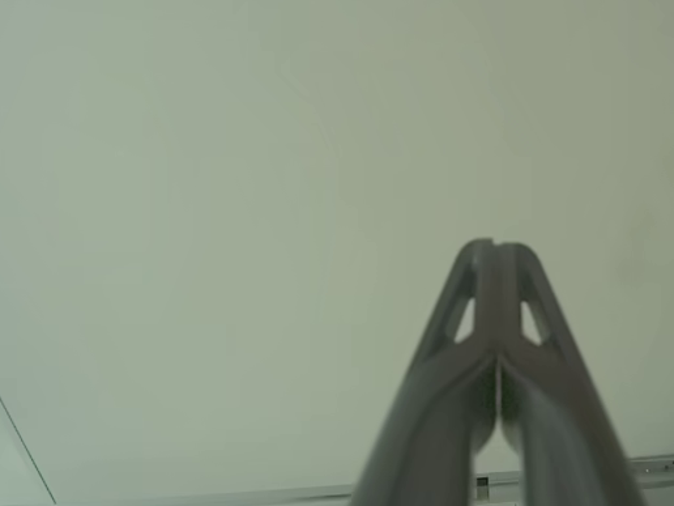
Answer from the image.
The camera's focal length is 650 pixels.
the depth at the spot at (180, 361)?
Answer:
1084 millimeters
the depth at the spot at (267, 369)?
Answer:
1073 millimeters
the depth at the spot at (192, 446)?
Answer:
1179 millimeters
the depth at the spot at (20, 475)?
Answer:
1259 millimeters
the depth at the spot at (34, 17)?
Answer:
838 millimeters
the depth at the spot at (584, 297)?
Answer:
933 millimeters
